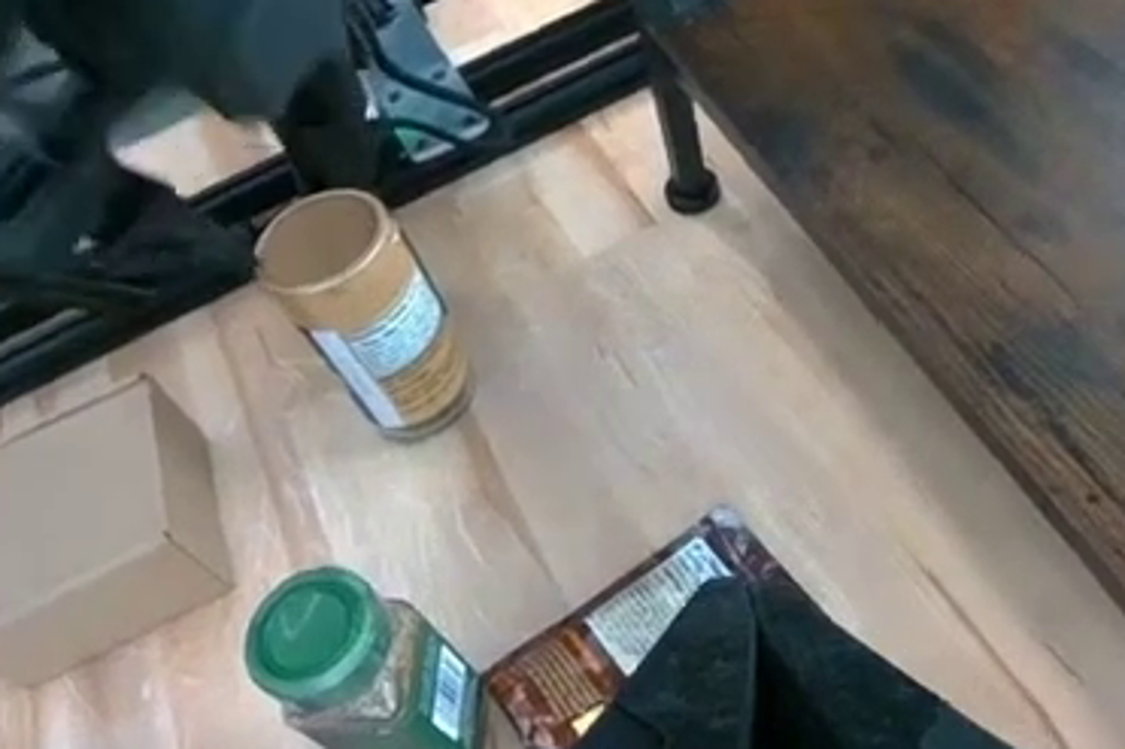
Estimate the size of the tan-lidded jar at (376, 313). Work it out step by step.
True size ≈ 12.1 cm
Edge pixels: (291, 208), (459, 415)
Size in the image = √((459 - 291)² + (415 - 208)²) = 267 px
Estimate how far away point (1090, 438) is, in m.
0.287
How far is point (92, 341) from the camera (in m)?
0.551
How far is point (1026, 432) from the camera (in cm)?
29.1
